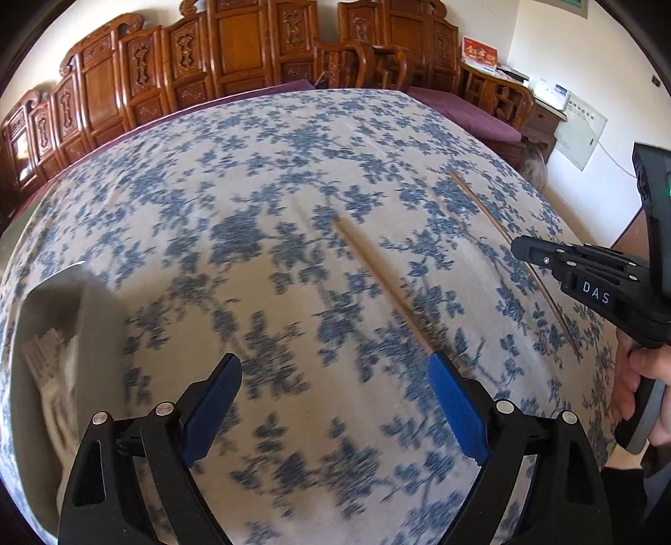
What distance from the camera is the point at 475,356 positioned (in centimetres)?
15.6

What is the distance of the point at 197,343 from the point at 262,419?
6.8cm

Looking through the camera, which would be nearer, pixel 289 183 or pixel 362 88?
pixel 289 183

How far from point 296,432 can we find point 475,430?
9.9cm

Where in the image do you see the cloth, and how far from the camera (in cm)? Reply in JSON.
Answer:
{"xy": [378, 285], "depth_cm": 18.5}

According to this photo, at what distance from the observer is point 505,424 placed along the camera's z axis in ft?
0.20

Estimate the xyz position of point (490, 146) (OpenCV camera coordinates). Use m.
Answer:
(0.603, -0.536, 0.760)

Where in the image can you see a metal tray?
(97, 336)

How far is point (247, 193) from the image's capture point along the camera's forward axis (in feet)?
0.79

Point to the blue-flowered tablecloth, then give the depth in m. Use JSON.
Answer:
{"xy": [260, 210], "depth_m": 0.226}

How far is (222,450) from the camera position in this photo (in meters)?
0.12

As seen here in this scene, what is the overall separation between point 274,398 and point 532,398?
0.601 ft

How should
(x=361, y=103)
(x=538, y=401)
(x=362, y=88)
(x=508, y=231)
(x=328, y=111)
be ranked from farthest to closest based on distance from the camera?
(x=362, y=88) → (x=361, y=103) → (x=328, y=111) → (x=508, y=231) → (x=538, y=401)

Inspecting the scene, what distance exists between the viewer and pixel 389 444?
0.13 metres

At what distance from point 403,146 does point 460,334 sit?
273mm

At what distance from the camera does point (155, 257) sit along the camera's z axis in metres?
0.19

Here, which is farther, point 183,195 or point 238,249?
point 183,195

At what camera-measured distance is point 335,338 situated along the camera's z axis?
16.2 centimetres

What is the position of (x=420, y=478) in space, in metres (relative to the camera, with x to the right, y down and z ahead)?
(0.050, 0.112, 0.113)

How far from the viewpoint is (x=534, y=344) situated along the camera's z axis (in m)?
0.16
